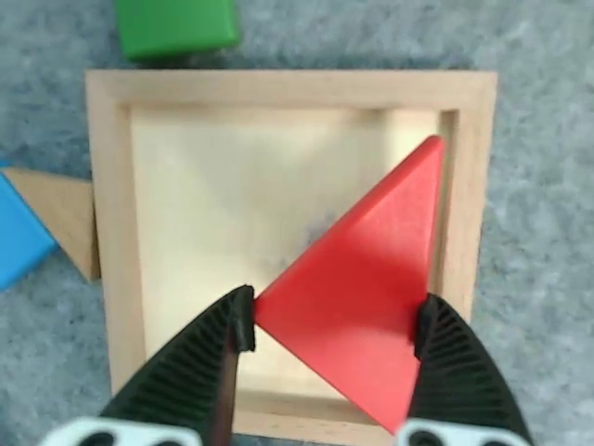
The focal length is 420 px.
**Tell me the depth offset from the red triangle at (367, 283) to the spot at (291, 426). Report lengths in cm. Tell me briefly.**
by 3.2 centimeters

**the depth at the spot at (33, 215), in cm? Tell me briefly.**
14.2 centimeters or so.

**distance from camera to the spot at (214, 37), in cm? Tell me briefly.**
Around 12.2 centimeters.

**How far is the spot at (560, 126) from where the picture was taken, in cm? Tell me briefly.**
Close to 12.4 centimeters.

